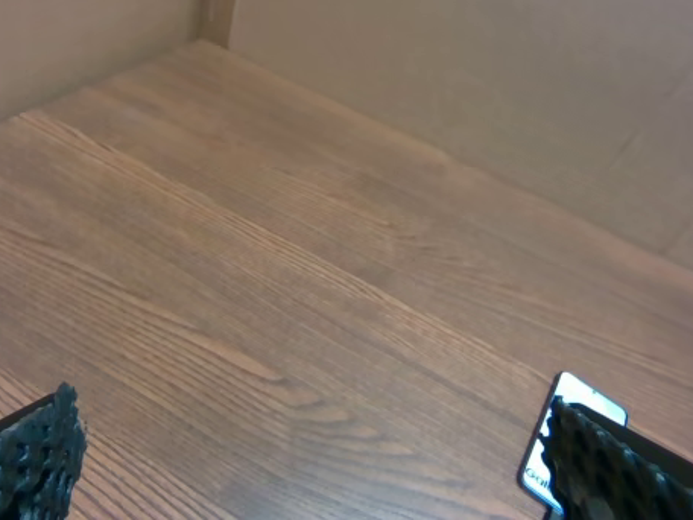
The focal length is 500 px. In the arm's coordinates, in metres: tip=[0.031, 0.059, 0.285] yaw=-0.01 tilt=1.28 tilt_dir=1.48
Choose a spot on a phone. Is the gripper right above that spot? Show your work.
Phone: pixel (535, 473)
Going straight down, the gripper lands: below the picture
Offset right in the picture ~ 0.285 m
Offset up in the picture ~ 0.133 m
Picture right, in the arm's axes = (cos(yaw), sin(yaw)) = (cos(-0.01), sin(-0.01)) = (1.000, -0.010)
Picture up, in the arm's axes = (-sin(yaw), cos(yaw)) = (0.010, 1.000)
Move = offset right * picture right + offset up * picture up = 0.285 * (1.000, -0.010) + 0.133 * (0.010, 1.000) = (0.286, 0.130) m
Goal = tip + move = (0.031, 0.059) + (0.286, 0.130) = (0.317, 0.189) m
Length of the move = sqrt(0.286**2 + 0.130**2) = 0.314 m
Lined up (within 0.02 m)? 0.314 >= 0.02, so no
